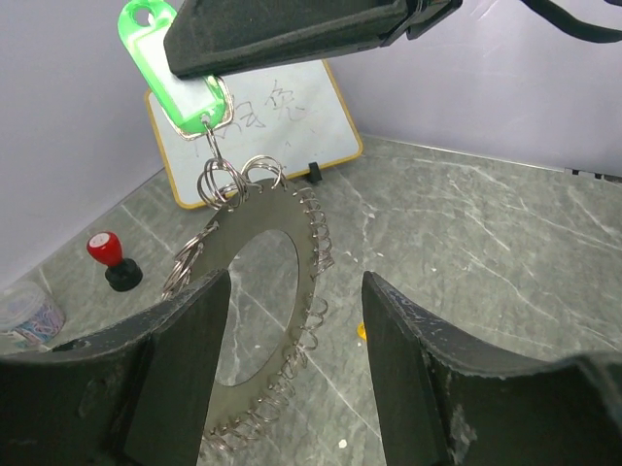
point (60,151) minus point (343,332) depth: 13.9 cm
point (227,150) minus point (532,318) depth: 18.8 cm
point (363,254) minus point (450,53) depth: -10.1 cm
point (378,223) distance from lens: 52.2 cm
